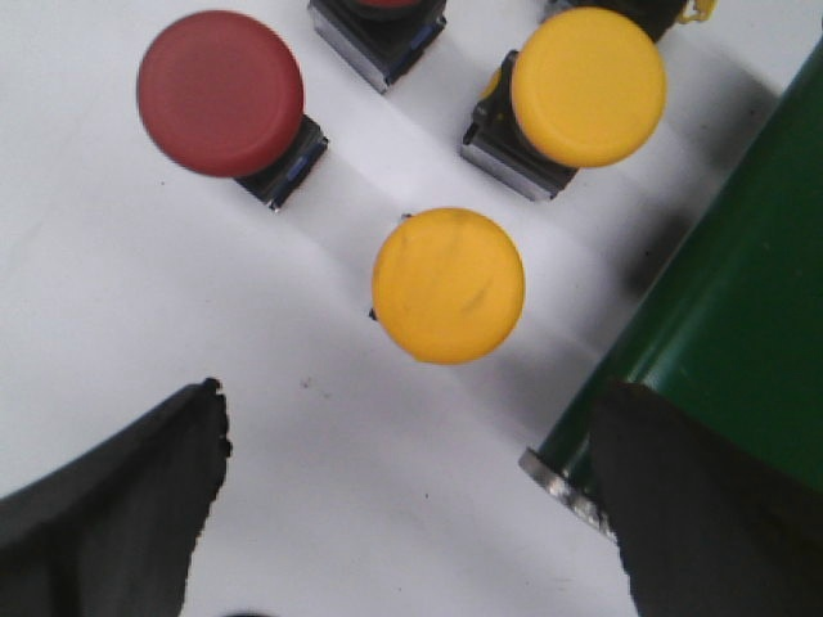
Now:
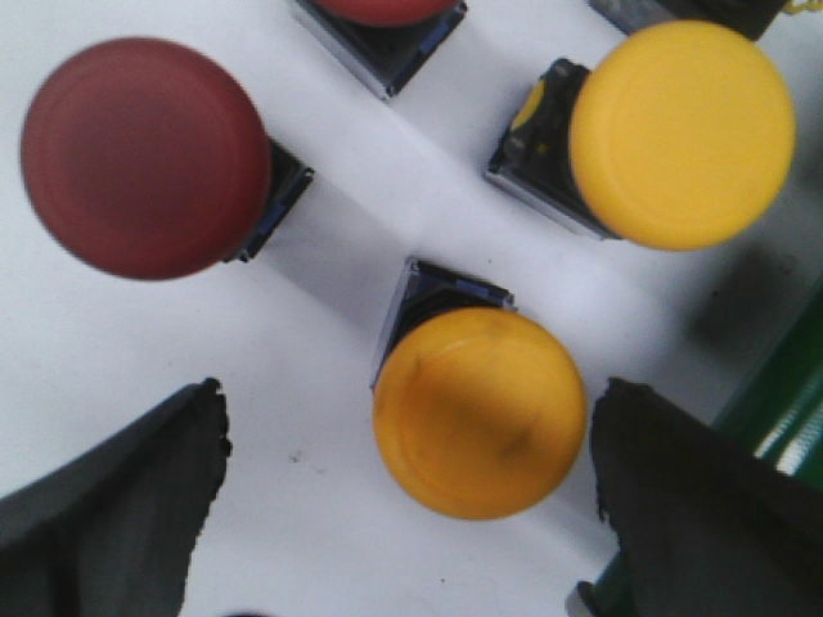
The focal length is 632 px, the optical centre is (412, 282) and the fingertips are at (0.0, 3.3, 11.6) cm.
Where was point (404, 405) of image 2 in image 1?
[394, 273]
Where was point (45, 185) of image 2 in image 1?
[154, 105]
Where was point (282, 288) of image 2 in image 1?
[299, 241]
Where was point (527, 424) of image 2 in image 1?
[482, 288]
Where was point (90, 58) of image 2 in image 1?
[188, 22]
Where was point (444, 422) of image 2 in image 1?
[422, 286]
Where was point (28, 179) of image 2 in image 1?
[142, 101]
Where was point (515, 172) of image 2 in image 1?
[481, 137]
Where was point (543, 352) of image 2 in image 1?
[493, 237]
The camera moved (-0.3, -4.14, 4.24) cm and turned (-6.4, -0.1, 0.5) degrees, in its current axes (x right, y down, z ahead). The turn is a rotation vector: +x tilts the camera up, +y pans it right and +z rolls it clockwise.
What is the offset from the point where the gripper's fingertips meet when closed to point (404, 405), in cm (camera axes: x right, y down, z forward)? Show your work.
In image 1: (394, 273)
Lens distortion: small
Corrected for the turn = (394, 273) rotated by (6.4, 0.1, -0.5) degrees = (395, 202)
Parallax in y = 202 - 405 = -203 px
Pixels from centre = 202 - 282 = -80 px
Depth = (focal length × move down - pixels from centre × move ahead) / parallax = (632 × (-4.14) - (-80) × 4.24) / (-203) = (-2616.48 - (-339.2)) / (-203) = -2277.28 / (-203) = 11.2 cm
Right of the camera = (x - centre x) × depth / focal length = (404 - 412) × 11.2 / 632 = -0.1 cm
Down from the camera = (y - centre y) × depth / focal length = (405 - 282) × 11.2 / 632 = 2.2 cm
From the fingertips = (right, down, depth) - fingertips = (-0.1, 2.2, 11.2) - (0.0, 3.3, 11.6) = (-0.1, -1.1, -0.4) cm
Would closing now pinch that exact spot? maybe
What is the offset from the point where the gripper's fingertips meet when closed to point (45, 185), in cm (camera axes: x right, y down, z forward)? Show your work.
In image 1: (154, 105)
Lens distortion: small
Corrected for the turn = (154, 105) rotated by (6.4, 0.1, -0.5) degrees = (143, 29)
Parallax in y = 29 - 185 = -156 px
Pixels from centre = 29 - 282 = -253 px
Depth = (focal length × move down - pixels from centre × move ahead) / parallax = (632 × (-4.14) - (-253) × 4.24) / (-156) = (-2616.48 - (-1072.72)) / (-156) = -1543.76 / (-156) = 9.9 cm
Right of the camera = (x - centre x) × depth / focal length = (45 - 412) × 9.9 / 632 = -5.7 cm
Down from the camera = (y - centre y) × depth / focal length = (185 - 282) × 9.9 / 632 = -1.5 cm
From the fingertips = (right, down, depth) - fingertips = (-5.7, -1.5, 9.9) - (0.0, 3.3, 11.6) = (-5.7, -4.8, -1.7) cm
Would closing now pinch that exact spot? no
